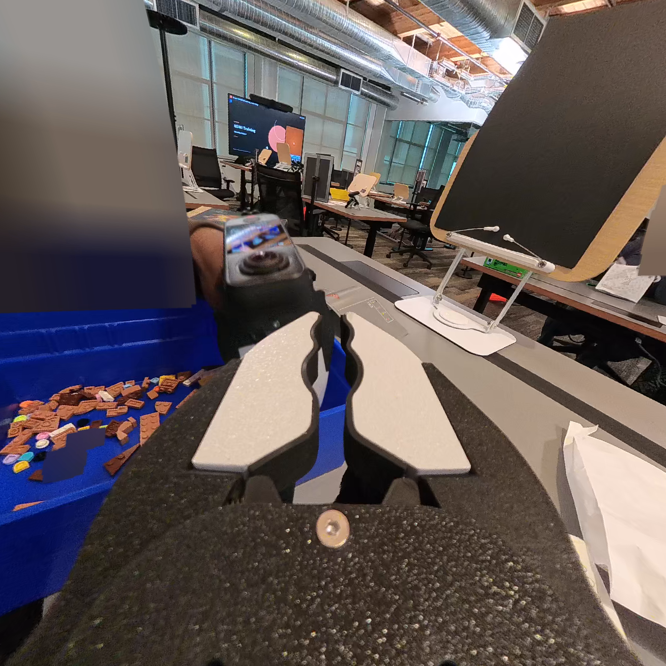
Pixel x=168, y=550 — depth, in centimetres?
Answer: 4.7 cm
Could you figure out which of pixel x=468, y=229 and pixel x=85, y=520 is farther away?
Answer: pixel x=468, y=229
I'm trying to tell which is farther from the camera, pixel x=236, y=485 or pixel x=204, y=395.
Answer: pixel x=204, y=395
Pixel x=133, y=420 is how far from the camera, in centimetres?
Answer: 26.9 cm
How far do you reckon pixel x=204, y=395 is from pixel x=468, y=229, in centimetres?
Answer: 64.8 cm
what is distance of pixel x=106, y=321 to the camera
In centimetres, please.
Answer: 27.8 cm
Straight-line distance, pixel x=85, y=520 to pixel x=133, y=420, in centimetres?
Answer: 14.7 cm
